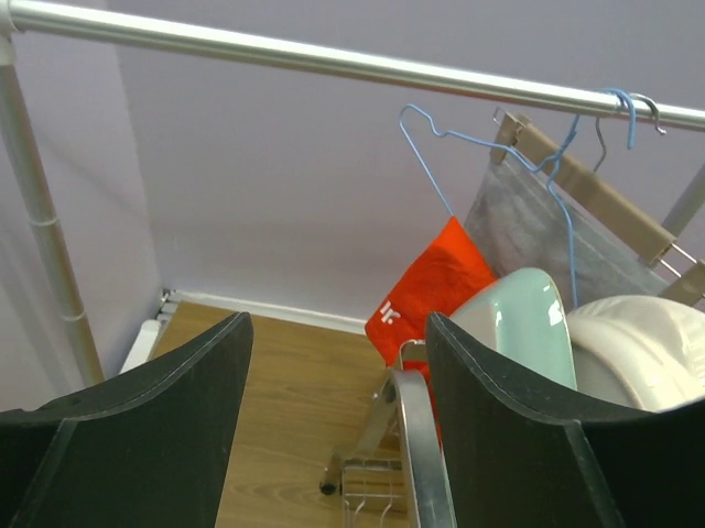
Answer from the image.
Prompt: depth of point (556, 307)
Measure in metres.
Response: About 0.251 metres from the camera.

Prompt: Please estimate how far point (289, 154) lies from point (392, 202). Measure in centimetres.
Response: My estimate is 17.8 centimetres.

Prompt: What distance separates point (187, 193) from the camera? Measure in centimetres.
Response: 70.5 centimetres from the camera.

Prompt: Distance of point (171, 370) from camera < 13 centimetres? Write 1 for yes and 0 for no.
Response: 1

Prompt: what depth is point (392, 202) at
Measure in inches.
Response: About 27.2 inches.

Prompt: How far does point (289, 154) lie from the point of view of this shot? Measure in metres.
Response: Point (289, 154) sits about 0.647 metres away.

